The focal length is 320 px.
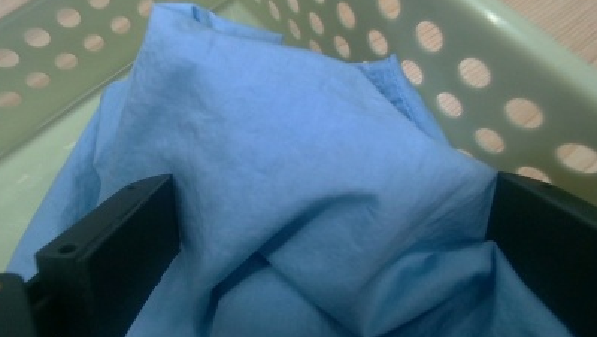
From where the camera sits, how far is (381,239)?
0.07 meters

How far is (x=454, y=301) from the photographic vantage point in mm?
84

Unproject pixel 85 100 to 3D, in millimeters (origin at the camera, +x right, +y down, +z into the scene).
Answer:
(-109, -35, 163)

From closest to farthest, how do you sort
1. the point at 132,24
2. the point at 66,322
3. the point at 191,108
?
the point at 66,322
the point at 191,108
the point at 132,24

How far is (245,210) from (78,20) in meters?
0.13

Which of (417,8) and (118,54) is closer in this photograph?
(417,8)

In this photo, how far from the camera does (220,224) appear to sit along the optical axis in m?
0.08

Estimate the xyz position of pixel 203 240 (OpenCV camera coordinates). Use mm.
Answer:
(-24, 18, 81)

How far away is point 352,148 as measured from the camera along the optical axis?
7.3 cm

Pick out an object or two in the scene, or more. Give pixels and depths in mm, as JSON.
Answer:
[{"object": "pale green basket", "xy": [502, 54], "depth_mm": 72}, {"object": "blue cloth", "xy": [293, 149], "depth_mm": 74}]

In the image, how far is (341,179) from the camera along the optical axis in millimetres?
72

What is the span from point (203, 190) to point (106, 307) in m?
0.03

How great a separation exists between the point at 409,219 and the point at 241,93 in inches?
1.93

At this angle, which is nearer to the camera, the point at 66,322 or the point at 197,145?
the point at 66,322

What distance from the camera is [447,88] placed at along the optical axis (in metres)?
0.09

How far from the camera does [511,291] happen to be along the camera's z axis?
0.08m

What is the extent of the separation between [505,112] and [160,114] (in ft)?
0.29

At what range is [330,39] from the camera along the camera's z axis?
125mm
